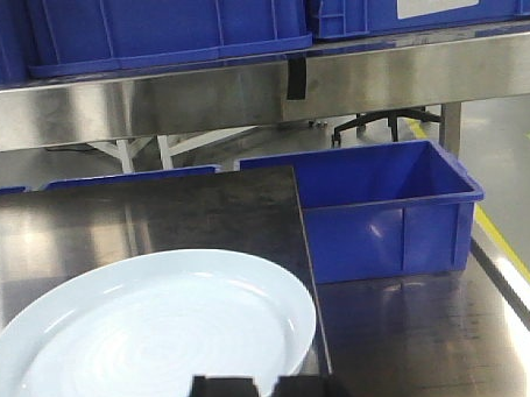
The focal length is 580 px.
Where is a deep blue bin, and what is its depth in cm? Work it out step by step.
Position in the image: (82, 35)
Edges: (35, 38), (310, 38)
Size in the image = 310 - 35 = 275 px
True size ≈ 31.7 cm
Distance from the camera = focal length * true size / size in the image = 580 * 31.7 / 275 = 66.9 cm
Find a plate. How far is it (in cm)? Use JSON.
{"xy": [90, 371], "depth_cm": 32.9}
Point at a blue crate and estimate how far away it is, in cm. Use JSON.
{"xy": [387, 208], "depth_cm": 112.4}
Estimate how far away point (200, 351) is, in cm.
33.4
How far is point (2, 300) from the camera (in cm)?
42.1
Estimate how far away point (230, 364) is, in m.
0.319
